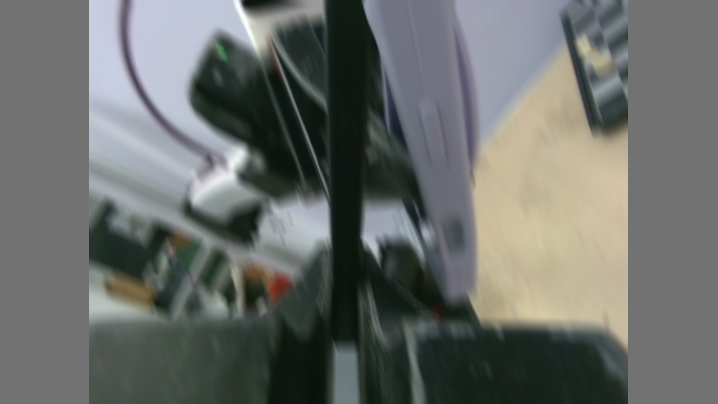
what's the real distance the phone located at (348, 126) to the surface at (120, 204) They're about 114.2 cm apart.
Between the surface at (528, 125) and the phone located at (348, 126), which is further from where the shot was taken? That would be the surface at (528, 125).
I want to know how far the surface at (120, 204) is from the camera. The surface at (120, 204) sits about 100.3 cm away.
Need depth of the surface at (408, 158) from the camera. Looks like 14.8 cm.
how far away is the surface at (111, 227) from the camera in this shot Around 109.6 cm.
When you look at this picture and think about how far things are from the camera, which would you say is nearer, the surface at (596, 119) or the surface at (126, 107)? It looks like the surface at (596, 119) is nearer.
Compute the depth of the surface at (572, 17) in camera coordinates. Somewhere near 65.2 cm.
